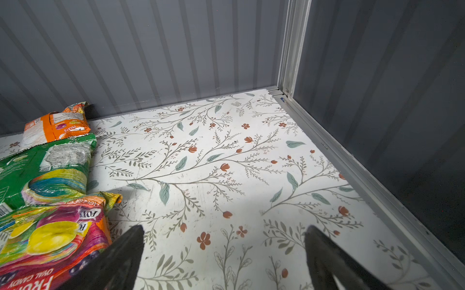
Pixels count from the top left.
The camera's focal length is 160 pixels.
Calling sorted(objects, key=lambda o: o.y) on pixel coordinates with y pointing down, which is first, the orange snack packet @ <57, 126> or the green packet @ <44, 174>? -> the orange snack packet
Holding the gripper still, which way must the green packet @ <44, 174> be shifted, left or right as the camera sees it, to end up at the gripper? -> right
